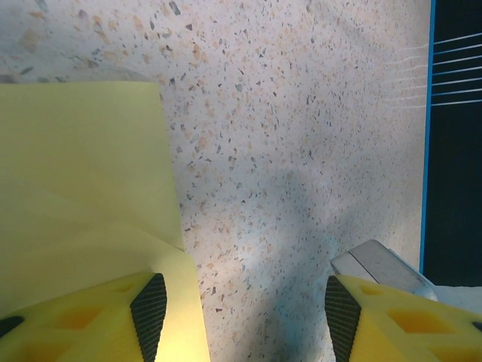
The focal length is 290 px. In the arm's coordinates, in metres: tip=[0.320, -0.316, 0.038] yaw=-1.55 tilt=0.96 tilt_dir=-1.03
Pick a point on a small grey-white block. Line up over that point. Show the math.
Small grey-white block: at (376, 265)
Spot straight below the gripper: (186, 268)
Gap right in the picture ≈ 0.052 m
Gap up in the picture ≈ -0.001 m
Picture right, in the arm's axes = (cos(yaw), sin(yaw)) = (cos(-1.55), sin(-1.55)) = (0.021, -1.000)
Picture up, in the arm's axes = (-sin(yaw), cos(yaw)) = (1.000, 0.021)
Move = gap right × picture right + gap up × picture up = 0.052 × (0.021, -1.000) + (-0.001) × (1.000, 0.021) = (0.000, -0.052) m
Goal = tip + move = (0.320, -0.316) + (0.000, -0.052) = (0.320, -0.368) m
Distance to move = √(0.000² + (-0.052)²) = 0.052 m
Already lined up (within 0.02 m)? 0.052 ≥ 0.02, so no
